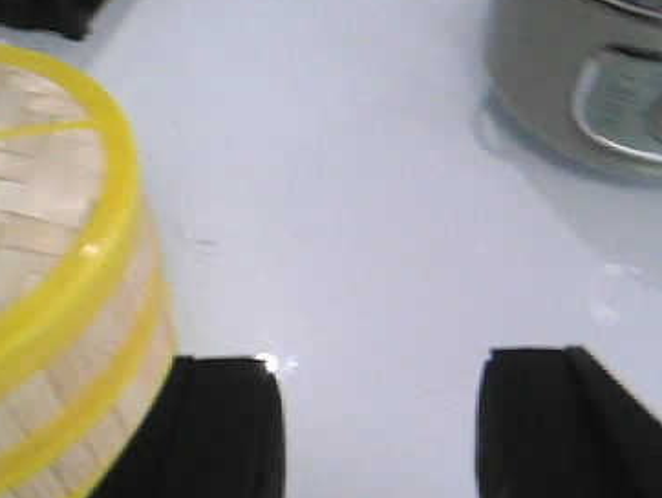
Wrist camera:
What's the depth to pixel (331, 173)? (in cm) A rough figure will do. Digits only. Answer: 59
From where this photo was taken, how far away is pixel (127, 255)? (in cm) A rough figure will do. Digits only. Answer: 40
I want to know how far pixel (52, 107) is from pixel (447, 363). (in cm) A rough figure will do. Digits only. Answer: 25
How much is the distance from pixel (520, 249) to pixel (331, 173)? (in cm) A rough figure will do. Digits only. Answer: 13
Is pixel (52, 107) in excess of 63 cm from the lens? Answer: no
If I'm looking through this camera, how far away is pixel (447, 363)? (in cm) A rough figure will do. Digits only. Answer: 50
